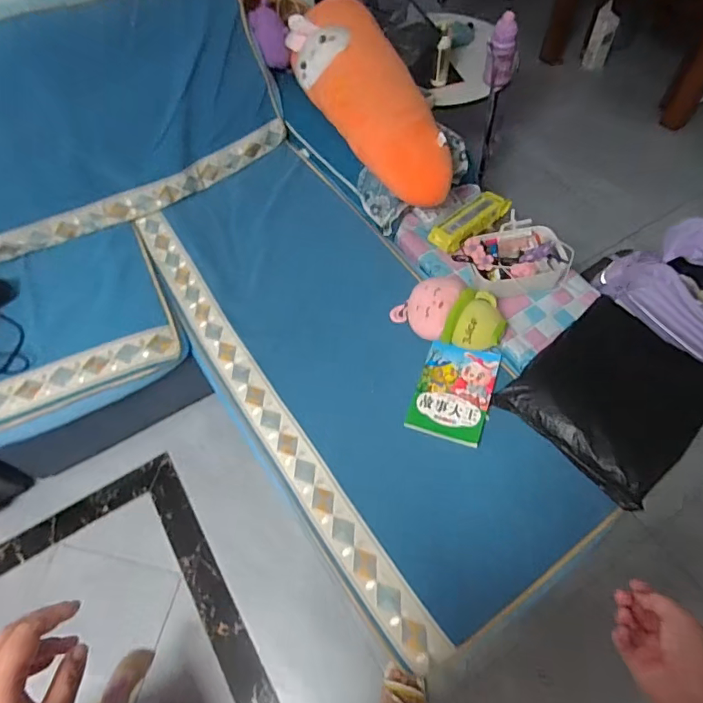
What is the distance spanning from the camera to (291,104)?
5.467 feet

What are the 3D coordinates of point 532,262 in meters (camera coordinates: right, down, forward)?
(0.454, -0.224, 1.230)

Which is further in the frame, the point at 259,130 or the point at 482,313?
the point at 259,130

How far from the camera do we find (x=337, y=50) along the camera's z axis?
142.4 cm

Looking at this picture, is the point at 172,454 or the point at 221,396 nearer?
the point at 221,396

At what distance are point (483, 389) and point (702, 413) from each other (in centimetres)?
48.2

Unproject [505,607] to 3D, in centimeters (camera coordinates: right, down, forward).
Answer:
(32.4, 53.7, 103.7)

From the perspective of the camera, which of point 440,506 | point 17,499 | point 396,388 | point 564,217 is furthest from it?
point 564,217

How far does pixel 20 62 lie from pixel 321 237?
92.5 cm

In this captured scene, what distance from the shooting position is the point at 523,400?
3.725 feet

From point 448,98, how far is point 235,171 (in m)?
0.770

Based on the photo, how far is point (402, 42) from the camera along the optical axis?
1544mm

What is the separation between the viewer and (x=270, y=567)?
1.386 metres

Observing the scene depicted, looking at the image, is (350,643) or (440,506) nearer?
(440,506)

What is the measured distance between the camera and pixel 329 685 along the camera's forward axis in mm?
1258

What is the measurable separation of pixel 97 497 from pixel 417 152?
1.391 m

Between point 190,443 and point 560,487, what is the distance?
1131 millimetres

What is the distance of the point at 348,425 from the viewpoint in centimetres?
122.6

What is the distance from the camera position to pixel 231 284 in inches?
56.76

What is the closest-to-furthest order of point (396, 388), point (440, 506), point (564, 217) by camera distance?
point (440, 506) < point (396, 388) < point (564, 217)

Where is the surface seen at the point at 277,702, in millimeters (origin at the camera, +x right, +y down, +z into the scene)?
(-183, 870, 1239)

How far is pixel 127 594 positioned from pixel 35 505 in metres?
0.446

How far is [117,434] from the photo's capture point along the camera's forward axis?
1.613 m
